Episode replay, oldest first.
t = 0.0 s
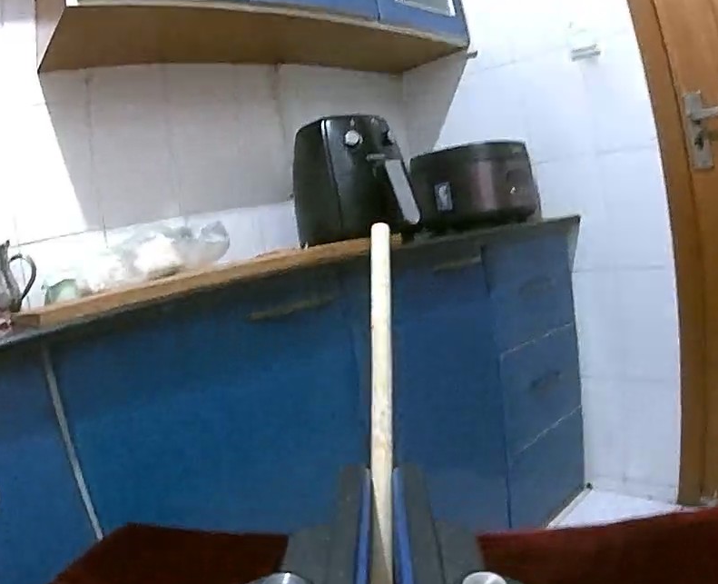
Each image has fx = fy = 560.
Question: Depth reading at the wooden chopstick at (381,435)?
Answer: It's 0.124m away.

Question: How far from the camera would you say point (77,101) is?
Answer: Approximately 1.072m.

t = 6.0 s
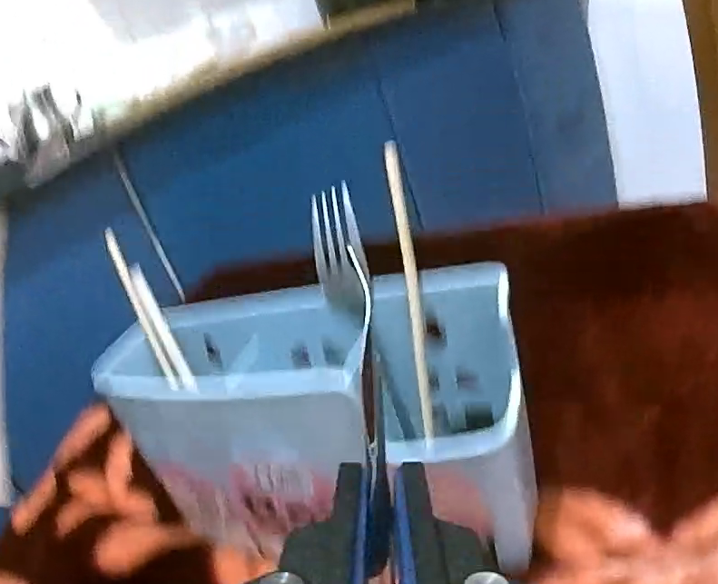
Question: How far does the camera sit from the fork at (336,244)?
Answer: About 0.247m.

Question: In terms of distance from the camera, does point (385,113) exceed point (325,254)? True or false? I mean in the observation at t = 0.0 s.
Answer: True.

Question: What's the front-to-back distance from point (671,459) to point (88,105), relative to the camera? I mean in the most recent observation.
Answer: Point (88,105) is 0.851m farther back.

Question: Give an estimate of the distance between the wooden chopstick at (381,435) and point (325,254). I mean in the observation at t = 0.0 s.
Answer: 0.732m or so.

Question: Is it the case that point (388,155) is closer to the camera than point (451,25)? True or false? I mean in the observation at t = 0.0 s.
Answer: True.

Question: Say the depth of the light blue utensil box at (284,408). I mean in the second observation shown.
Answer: Somewhere near 0.198m.

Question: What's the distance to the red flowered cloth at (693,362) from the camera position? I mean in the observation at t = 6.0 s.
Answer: Close to 0.268m.

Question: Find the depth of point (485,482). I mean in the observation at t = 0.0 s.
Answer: It's 1.144m away.

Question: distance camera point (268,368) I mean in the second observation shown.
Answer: The camera is 0.281m from point (268,368).

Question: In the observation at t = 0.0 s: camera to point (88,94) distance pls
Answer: Roughly 1.088m from the viewpoint.

